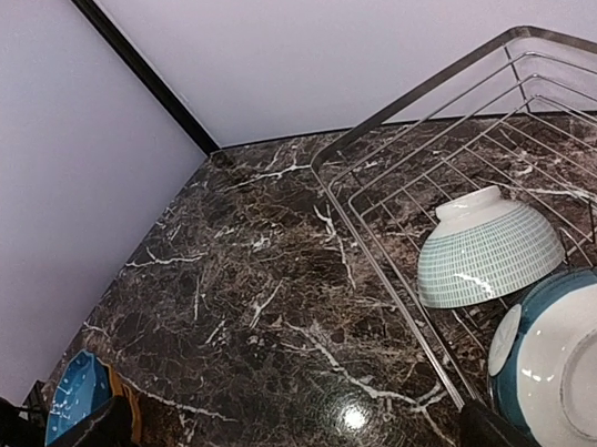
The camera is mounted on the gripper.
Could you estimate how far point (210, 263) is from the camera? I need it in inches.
22.9
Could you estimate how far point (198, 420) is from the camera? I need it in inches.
14.9
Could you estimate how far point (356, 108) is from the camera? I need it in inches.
24.2
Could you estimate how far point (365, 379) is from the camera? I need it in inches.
12.3
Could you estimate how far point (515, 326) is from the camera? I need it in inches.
6.5
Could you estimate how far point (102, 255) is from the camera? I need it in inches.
30.9
